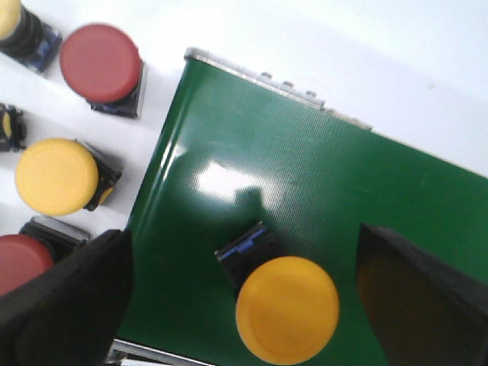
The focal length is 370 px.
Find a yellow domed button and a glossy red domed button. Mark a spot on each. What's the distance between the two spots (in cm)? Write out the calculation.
Yellow domed button: at (57, 175), depth ≈ 18.5 cm
Glossy red domed button: at (101, 62), depth ≈ 18.7 cm
Offset in the image plane ≈ 6.0 cm
Depth offset = 18.7 - 18.5 = 0.2 cm
Straight-line distance = sqrt(offset in the image plane^2 + depth offset^2) = sqrt(6.0^2 + 0.2^2) = 6.0 cm
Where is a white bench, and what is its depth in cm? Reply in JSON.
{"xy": [365, 54], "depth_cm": 28.8}
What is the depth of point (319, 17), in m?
0.281
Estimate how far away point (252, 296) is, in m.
0.149
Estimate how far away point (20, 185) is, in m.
0.183
